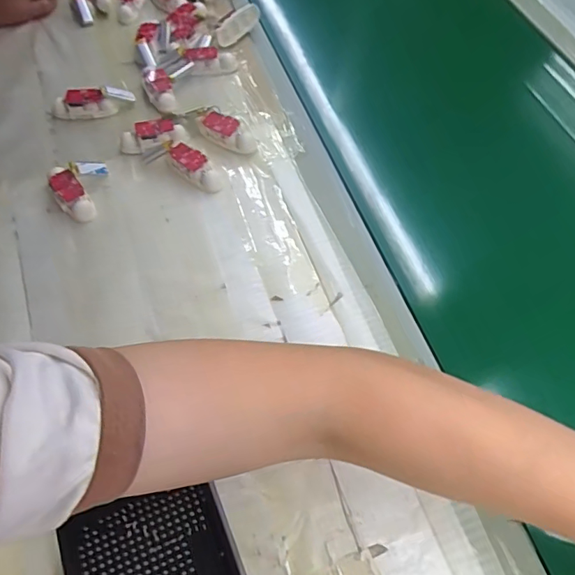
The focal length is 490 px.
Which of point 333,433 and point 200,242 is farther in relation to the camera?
point 200,242

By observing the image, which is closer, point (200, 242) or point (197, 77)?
point (200, 242)

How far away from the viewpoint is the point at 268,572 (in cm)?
29.7

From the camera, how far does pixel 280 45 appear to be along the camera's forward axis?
23.71 inches

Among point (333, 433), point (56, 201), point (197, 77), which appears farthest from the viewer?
point (197, 77)

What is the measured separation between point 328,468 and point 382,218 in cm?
21.8

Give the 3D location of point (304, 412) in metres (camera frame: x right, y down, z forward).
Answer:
(0.007, 0.054, 0.213)

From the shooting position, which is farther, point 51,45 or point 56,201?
point 51,45

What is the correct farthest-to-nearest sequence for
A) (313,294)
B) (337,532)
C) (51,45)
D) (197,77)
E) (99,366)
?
(51,45) → (197,77) → (313,294) → (337,532) → (99,366)

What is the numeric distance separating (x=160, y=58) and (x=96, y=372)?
0.480m

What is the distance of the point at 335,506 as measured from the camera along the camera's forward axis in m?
0.316

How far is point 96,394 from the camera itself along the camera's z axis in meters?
0.187

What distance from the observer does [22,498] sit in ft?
0.565

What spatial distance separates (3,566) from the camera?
0.913ft

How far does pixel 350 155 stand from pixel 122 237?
0.749 feet

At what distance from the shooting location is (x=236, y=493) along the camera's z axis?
0.321 m

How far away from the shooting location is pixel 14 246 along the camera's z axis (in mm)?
427

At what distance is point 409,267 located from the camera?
41.6 centimetres

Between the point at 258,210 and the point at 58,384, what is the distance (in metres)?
0.287

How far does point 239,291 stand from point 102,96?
27.7 centimetres

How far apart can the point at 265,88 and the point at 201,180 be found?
0.161m

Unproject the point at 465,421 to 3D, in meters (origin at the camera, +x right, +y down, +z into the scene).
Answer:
(0.079, 0.059, 0.217)

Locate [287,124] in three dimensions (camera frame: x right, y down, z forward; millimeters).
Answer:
(0, -163, 491)
